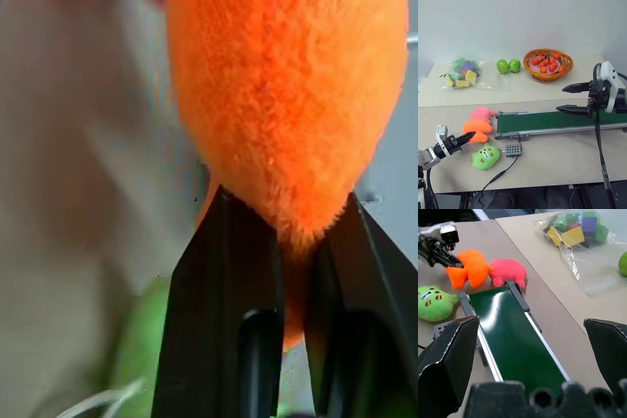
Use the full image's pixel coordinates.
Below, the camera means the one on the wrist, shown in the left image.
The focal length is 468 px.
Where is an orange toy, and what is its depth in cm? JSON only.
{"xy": [287, 63], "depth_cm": 6.0}
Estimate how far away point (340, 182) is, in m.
0.066
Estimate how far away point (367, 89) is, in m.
0.063
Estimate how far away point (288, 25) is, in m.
0.060
